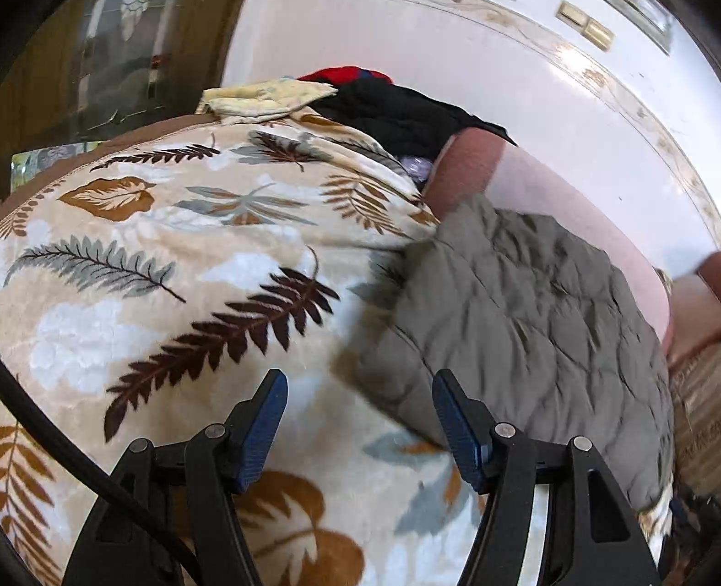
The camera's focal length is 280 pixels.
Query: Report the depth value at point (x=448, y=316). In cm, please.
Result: Measured from the camera, point (x=448, y=316) is 18.4 cm away.
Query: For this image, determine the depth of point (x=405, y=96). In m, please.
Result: Point (x=405, y=96) has a depth from the camera of 0.565 m.
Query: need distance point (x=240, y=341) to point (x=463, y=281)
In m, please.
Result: As the crow flies, point (x=240, y=341) to point (x=463, y=281) is 0.172 m.
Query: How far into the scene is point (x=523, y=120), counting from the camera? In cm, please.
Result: In camera coordinates, point (x=523, y=120) has a depth of 55.9 cm.
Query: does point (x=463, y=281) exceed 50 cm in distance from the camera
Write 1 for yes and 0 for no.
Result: 0
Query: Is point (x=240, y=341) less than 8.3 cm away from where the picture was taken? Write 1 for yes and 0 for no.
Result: 0
